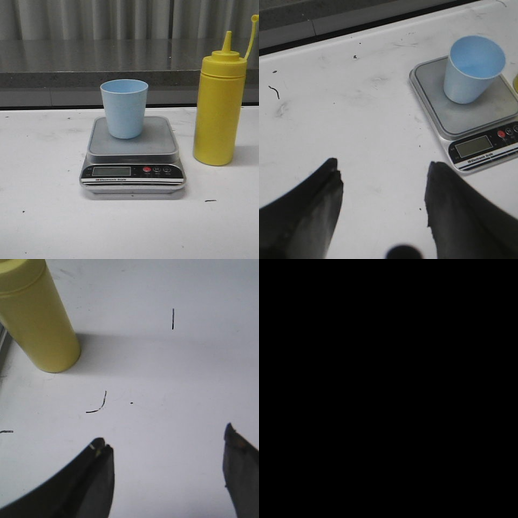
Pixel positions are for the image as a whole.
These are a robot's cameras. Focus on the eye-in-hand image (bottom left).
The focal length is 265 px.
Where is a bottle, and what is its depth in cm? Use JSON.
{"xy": [36, 316], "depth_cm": 25.1}
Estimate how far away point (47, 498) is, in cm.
7.0
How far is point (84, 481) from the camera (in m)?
0.081
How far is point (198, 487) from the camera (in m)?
0.300
